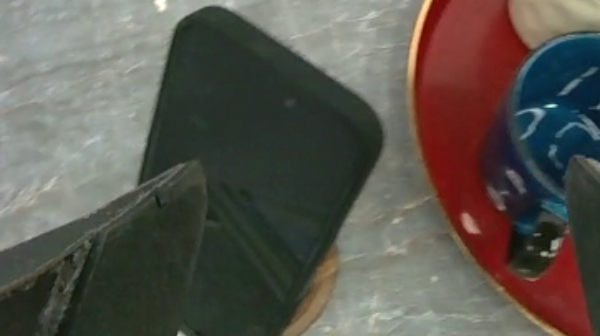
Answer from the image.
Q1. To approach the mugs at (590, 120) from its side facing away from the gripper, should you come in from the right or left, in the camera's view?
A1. Right.

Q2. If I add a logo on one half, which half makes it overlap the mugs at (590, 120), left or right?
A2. Right.

